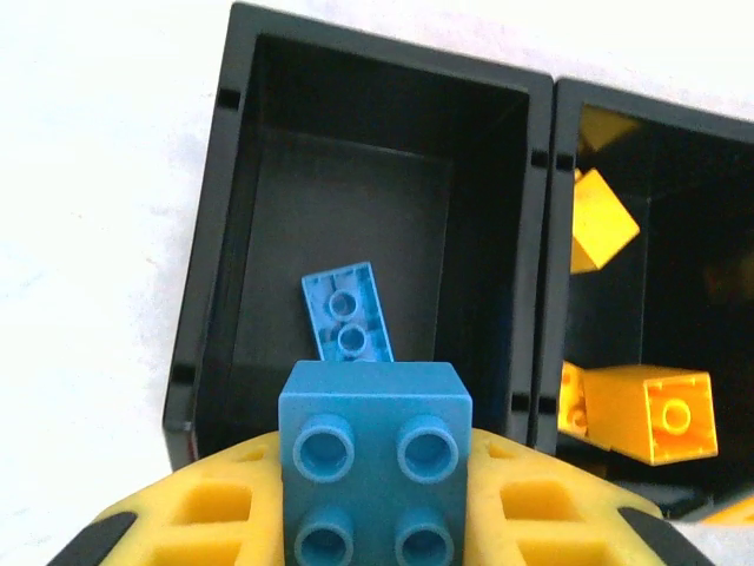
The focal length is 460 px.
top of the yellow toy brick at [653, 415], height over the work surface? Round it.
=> Around 7 cm.
